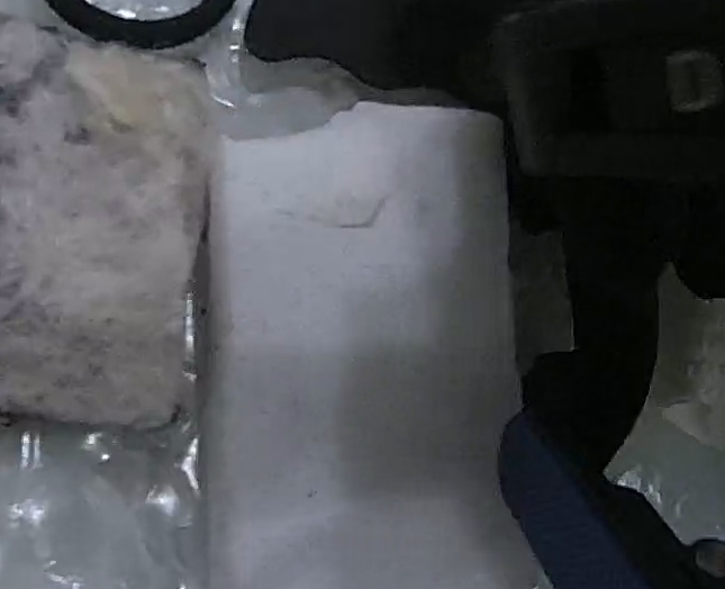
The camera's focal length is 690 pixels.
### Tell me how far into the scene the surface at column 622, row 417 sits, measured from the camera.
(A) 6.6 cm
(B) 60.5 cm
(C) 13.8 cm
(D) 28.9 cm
C

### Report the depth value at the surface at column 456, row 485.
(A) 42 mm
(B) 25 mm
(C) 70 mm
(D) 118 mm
D

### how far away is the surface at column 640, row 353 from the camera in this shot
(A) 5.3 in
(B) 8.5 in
A

